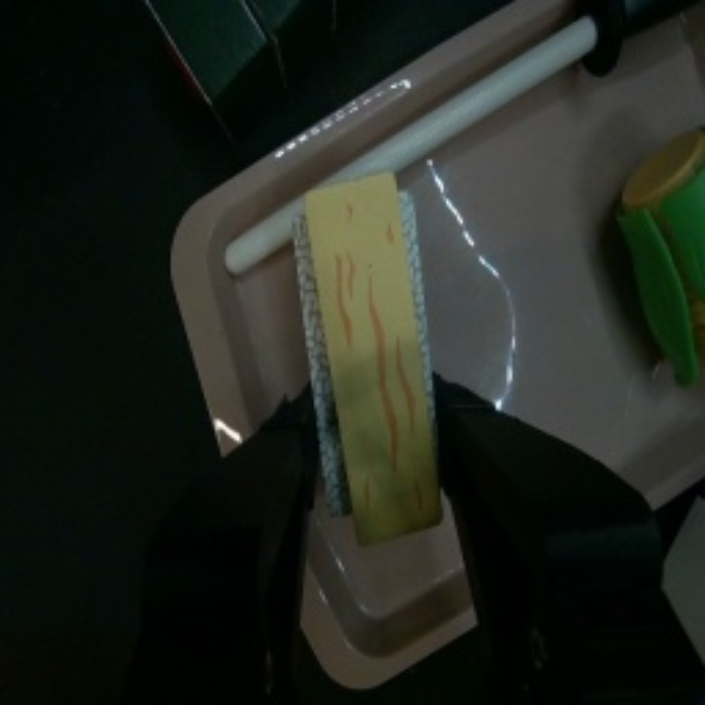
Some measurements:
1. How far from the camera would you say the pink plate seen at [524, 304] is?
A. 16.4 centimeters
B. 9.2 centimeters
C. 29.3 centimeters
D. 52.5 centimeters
A.
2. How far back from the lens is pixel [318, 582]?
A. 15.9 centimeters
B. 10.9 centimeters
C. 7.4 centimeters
A.
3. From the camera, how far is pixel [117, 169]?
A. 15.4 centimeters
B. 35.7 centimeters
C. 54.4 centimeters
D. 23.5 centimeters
A.
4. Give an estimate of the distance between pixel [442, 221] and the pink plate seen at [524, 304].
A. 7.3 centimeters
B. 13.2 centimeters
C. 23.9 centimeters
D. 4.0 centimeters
D.
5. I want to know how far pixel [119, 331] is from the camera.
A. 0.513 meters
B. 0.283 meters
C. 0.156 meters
C.
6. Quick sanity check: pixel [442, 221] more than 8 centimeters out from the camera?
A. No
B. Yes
B.
